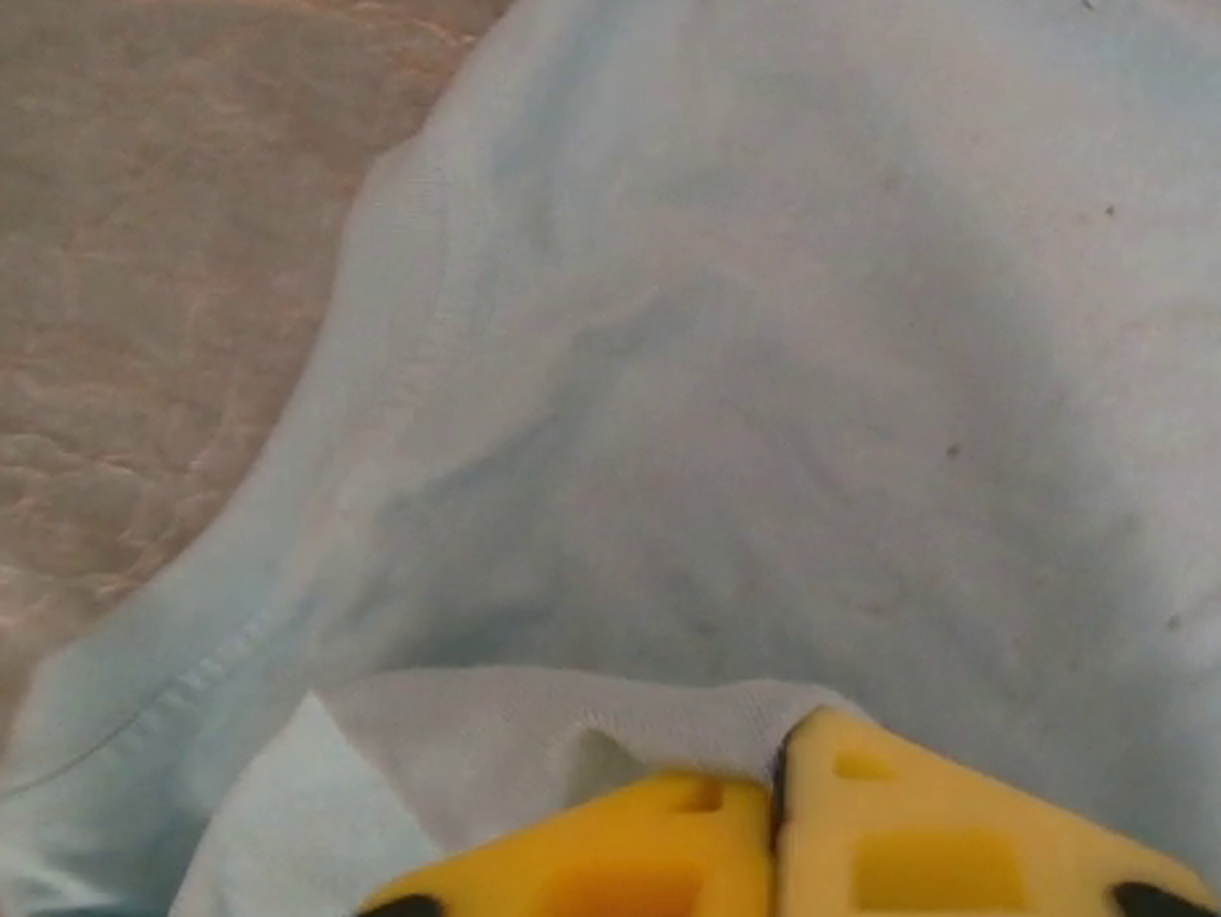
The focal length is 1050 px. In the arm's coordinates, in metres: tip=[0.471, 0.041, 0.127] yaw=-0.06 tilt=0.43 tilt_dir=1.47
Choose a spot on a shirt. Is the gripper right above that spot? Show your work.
Shirt: at (990, 275)
Going straight down, the gripper lands at: (771, 553)
Gap right in the picture ≈ 0.042 m
Gap up in the picture ≈ 0.053 m
Picture right, in the arm's axes = (cos(yaw), sin(yaw)) = (cos(-0.06), sin(-0.06)) = (0.998, -0.060)
Picture up, in the arm's axes = (-sin(yaw), cos(yaw)) = (0.060, 0.998)
Move = gap right × picture right + gap up × picture up = 0.042 × (0.998, -0.060) + 0.053 × (0.060, 0.998) = (0.045, 0.050) m
New position = tip + move = (0.471, 0.041) + (0.045, 0.050) = (0.516, 0.091) m
Distance to move = √(0.045² + 0.050²) = 0.067 m
Lined up (within 0.02 m)? 0.067 ≥ 0.02, so no
